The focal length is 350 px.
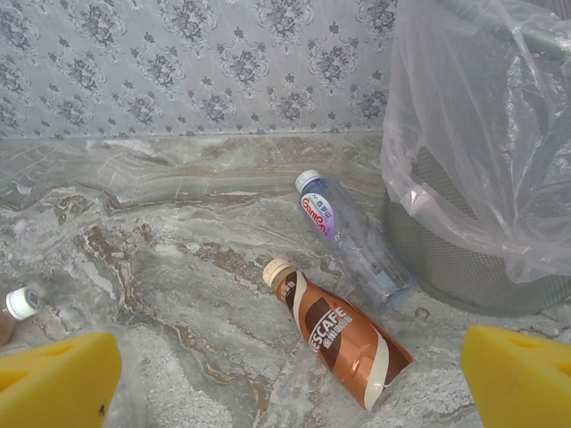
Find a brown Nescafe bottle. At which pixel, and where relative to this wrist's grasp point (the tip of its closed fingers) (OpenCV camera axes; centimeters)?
(343, 339), offset (4.6, 6.8, 19.4)

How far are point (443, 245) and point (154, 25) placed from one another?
0.413 meters

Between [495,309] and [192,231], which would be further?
[192,231]

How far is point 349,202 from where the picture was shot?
38.3 cm

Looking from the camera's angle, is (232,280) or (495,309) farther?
(232,280)

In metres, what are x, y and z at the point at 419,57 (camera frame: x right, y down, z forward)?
(0.077, -0.091, 0.201)

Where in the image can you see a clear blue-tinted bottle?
(352, 236)

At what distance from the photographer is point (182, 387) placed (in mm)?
330

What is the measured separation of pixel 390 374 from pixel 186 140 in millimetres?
427

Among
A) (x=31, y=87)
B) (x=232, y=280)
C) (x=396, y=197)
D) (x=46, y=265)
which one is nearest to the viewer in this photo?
(x=396, y=197)

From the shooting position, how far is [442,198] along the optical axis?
22.2cm

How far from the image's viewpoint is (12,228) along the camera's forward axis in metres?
0.459

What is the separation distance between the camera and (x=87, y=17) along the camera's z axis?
42.0cm

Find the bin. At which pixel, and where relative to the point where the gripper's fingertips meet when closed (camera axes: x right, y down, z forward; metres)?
(464,259), offset (0.143, 0.001, 0.188)

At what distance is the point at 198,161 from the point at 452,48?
39.3 cm

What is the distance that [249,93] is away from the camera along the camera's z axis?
1.623 ft

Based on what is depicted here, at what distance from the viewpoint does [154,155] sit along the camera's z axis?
0.521 m

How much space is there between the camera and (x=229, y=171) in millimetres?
489

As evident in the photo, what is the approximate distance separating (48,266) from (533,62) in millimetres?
497

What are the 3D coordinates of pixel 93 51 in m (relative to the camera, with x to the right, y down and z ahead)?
(-0.255, -0.216, 0.455)
